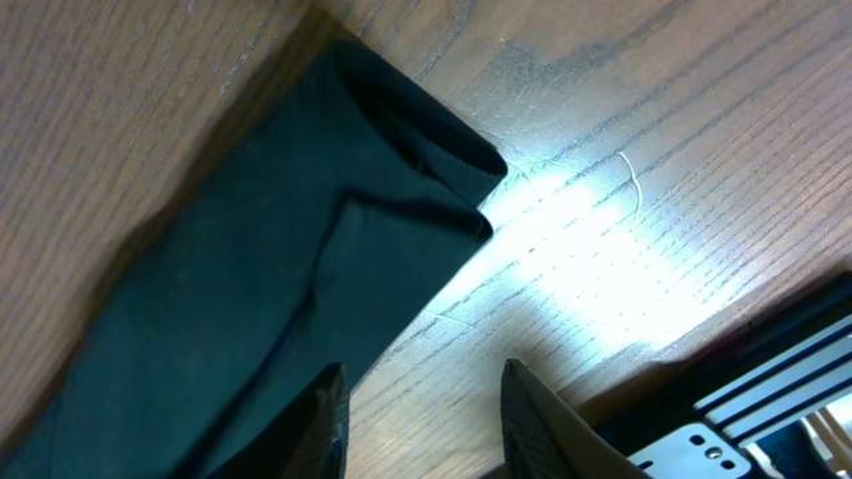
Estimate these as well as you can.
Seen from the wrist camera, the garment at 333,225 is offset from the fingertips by 3.8 cm left.
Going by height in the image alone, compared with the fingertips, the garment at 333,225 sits higher.
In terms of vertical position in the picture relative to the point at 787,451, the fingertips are further up.
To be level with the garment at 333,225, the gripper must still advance 9.5 cm.
